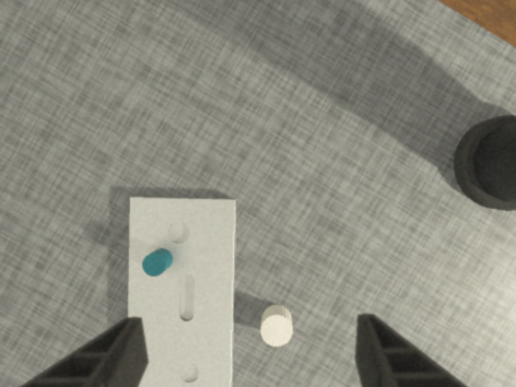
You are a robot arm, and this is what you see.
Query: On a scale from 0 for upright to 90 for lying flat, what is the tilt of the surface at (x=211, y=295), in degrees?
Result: 90
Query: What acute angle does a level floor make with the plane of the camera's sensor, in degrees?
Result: 4
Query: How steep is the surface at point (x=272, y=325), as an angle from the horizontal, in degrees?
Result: 0
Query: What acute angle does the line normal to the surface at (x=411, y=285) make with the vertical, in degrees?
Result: 0
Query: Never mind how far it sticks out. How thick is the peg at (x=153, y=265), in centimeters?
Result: 2
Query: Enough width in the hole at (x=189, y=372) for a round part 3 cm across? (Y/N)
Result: N
